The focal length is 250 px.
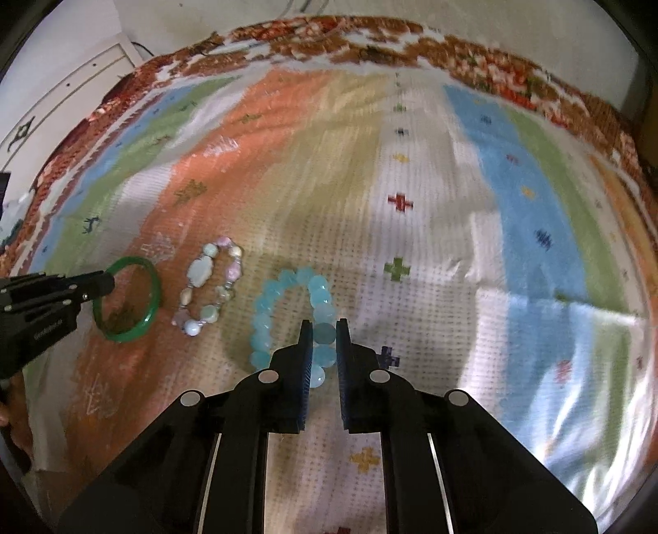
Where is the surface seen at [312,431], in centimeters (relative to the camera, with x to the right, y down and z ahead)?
(-0.8, 8.6, 11.3)

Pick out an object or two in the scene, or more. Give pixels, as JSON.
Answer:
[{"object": "pastel bracelet", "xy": [199, 273]}, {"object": "blue bracelet", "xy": [263, 304]}, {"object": "bangle", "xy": [154, 288]}]

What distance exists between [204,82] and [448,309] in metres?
0.598

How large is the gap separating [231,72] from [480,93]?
0.514 meters

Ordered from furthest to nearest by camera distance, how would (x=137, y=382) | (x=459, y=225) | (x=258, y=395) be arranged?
(x=459, y=225)
(x=137, y=382)
(x=258, y=395)

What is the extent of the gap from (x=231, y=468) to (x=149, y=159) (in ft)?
1.164

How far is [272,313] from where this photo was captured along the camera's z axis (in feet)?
0.480

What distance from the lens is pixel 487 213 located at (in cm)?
17.3

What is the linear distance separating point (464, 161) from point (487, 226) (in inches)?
3.29

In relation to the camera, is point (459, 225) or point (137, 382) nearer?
point (137, 382)

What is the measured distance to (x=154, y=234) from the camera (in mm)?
186

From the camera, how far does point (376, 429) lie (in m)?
0.060

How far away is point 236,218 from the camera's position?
185 mm

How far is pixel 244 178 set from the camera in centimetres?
20.8

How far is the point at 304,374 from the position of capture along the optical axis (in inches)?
2.95

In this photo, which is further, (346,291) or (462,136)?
(462,136)

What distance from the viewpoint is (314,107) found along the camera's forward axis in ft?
0.889

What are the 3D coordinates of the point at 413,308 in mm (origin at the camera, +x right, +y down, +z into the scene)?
(50, 23, 142)
